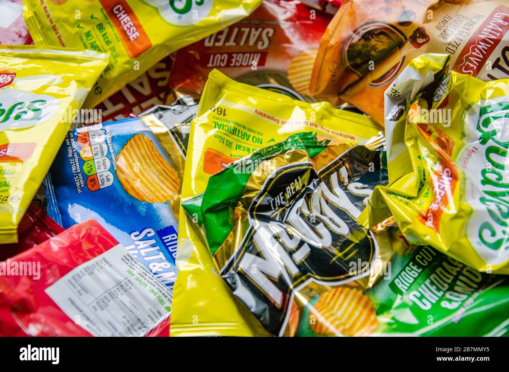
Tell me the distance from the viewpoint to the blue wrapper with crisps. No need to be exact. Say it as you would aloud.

Thirty-nine centimetres.

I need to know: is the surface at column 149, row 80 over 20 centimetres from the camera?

Yes.

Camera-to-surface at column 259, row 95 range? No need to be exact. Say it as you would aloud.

Forty-one centimetres.

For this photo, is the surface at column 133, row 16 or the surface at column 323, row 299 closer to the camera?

The surface at column 323, row 299.

